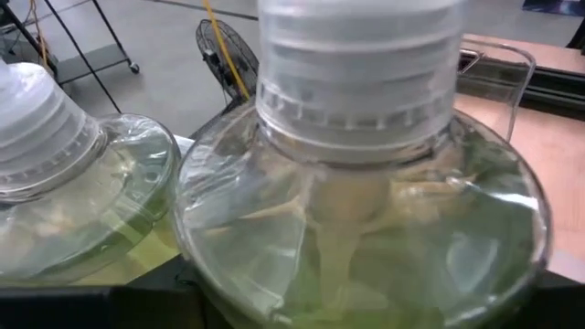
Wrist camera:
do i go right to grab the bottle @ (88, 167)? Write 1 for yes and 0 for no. 0
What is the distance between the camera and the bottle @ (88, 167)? 7.9 cm.
